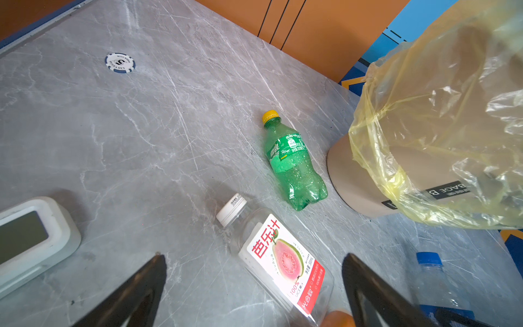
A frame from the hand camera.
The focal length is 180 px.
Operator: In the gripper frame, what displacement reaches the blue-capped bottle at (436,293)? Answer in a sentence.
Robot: Move the gripper 300 mm right, 229 mm down and 112 mm forward.
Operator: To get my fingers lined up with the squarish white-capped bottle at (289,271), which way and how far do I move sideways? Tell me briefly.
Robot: Something like 40 mm right.
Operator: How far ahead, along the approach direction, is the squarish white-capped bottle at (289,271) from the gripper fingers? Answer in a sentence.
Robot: It's 69 mm.
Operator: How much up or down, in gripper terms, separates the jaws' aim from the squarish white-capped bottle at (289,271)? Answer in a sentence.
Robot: Go 107 mm down.
